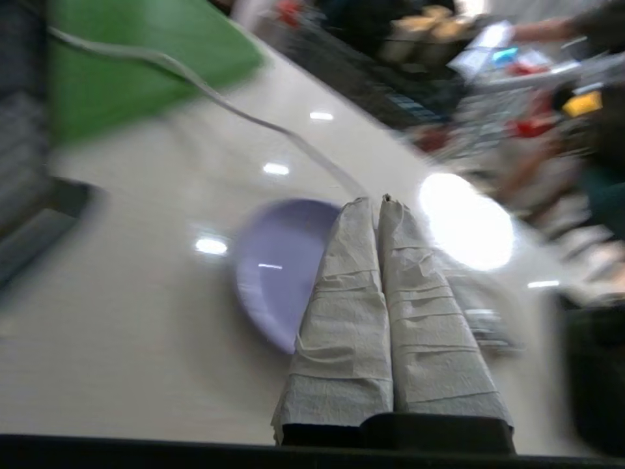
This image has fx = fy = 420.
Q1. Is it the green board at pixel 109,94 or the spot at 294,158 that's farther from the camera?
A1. spot at 294,158

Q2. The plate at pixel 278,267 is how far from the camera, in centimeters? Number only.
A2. 44.0

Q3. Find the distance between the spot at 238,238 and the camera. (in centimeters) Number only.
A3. 44.9

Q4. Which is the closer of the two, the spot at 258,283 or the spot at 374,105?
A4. spot at 258,283

